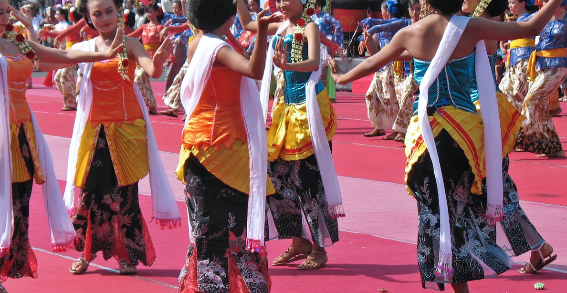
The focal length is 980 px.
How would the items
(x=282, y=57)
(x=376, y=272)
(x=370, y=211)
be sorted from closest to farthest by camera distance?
(x=282, y=57), (x=376, y=272), (x=370, y=211)

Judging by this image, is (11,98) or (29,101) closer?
(11,98)

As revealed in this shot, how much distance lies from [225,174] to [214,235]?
289 millimetres

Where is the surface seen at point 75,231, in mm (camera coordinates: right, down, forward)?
(-1195, 490, 5576)

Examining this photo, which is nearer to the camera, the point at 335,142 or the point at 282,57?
the point at 282,57

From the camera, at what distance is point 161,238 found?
655 cm

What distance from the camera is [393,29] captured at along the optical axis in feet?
25.6

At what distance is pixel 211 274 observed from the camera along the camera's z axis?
4473 mm

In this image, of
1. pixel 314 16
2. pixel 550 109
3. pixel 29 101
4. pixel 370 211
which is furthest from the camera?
pixel 29 101

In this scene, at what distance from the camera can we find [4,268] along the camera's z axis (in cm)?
500

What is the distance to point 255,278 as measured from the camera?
4567 mm

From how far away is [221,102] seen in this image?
4541 mm

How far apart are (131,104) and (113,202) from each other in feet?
1.89

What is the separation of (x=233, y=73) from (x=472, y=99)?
3.89 feet

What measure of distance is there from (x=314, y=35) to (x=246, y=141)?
1.37 m

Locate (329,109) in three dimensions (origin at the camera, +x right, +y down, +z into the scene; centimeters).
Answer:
(28, -23, 605)

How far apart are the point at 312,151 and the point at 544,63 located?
5.16 m

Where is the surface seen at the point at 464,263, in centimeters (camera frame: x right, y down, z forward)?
(83, 54, 455)

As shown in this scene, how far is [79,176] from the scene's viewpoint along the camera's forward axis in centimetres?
559

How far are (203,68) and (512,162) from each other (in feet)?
20.1

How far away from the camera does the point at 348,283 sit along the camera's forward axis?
17.6 ft

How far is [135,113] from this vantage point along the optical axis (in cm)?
564
